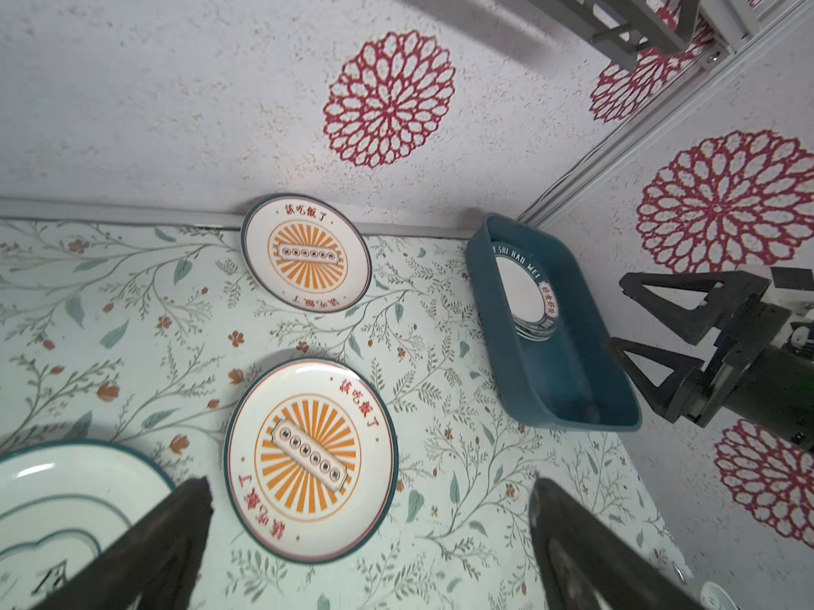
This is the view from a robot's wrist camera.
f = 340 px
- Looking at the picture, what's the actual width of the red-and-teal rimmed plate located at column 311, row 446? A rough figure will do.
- 0.18 m
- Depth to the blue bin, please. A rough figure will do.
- 0.59 m
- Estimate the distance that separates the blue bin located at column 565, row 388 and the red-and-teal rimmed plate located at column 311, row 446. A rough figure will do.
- 0.46 m
